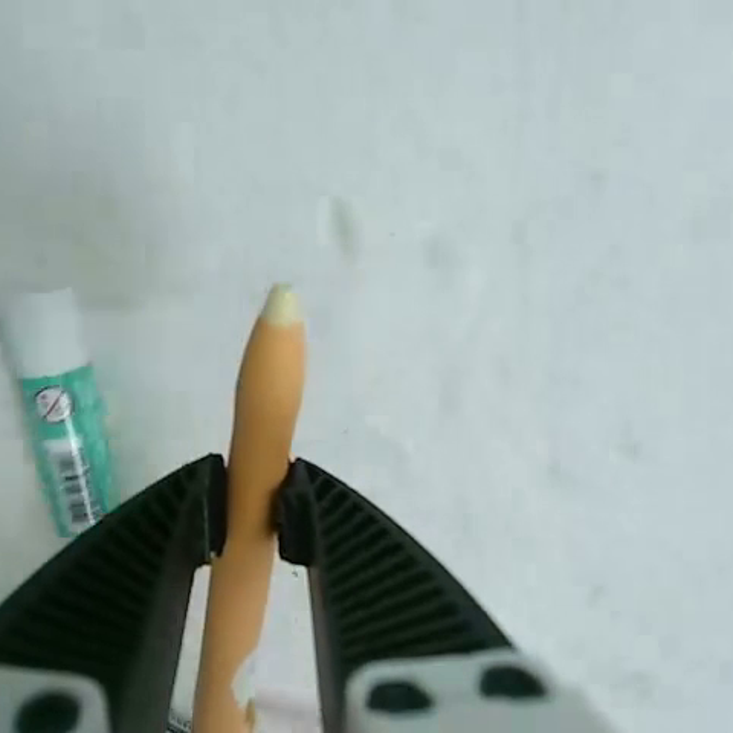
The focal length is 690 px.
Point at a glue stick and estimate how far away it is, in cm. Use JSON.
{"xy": [41, 321], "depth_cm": 18.8}
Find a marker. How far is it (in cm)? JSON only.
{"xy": [272, 367], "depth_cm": 12.8}
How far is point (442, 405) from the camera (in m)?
0.192
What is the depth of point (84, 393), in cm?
18.2
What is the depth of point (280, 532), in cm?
13.1
